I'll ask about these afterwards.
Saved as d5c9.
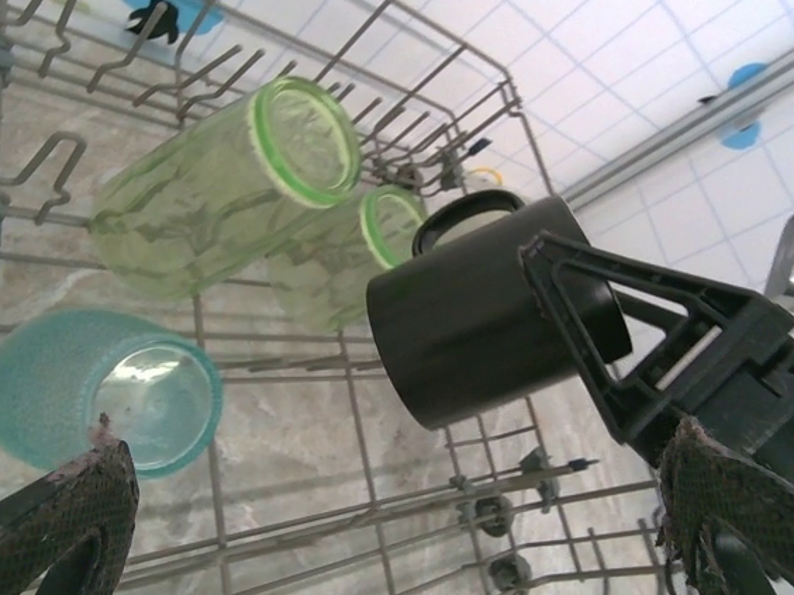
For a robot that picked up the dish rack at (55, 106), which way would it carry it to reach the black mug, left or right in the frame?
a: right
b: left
a: right
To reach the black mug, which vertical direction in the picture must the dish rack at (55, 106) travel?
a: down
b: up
a: down
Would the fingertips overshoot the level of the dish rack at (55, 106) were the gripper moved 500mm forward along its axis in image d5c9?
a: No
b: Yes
b: Yes
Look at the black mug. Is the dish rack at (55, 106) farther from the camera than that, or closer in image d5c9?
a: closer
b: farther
b: farther
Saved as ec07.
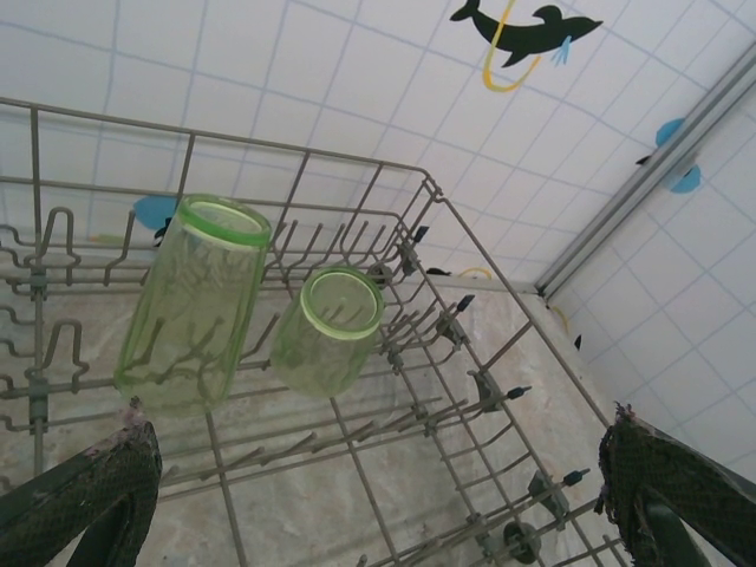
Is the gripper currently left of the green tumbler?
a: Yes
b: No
b: No
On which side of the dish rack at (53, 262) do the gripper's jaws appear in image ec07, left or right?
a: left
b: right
b: right
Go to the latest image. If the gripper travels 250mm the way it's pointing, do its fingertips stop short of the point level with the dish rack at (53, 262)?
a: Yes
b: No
a: Yes
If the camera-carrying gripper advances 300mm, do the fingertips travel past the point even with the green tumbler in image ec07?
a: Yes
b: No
a: Yes
